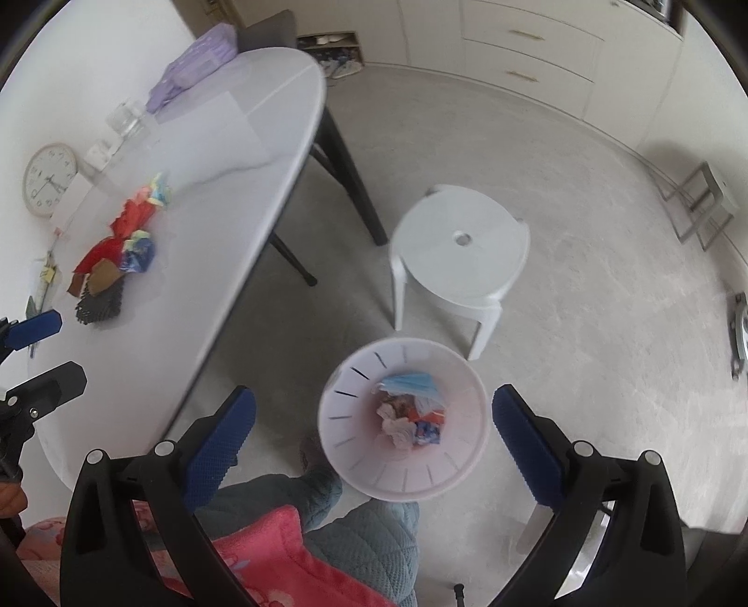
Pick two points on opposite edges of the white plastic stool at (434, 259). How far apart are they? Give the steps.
True size ≈ 26.2 cm
Edges: (391, 238), (507, 294)
Size in the image = √((507 - 391)² + (294 - 238)²) = 129 px
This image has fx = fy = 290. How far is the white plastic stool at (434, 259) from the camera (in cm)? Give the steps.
Depth = focal length × true size / size in the image = 290 × 26.2 / 129 = 58.9 cm
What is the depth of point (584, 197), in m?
0.989
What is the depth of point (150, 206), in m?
0.311
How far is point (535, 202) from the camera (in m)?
1.028
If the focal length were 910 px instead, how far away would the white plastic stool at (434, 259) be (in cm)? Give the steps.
Depth = focal length × true size / size in the image = 910 × 26.2 / 129 = 184.8 cm
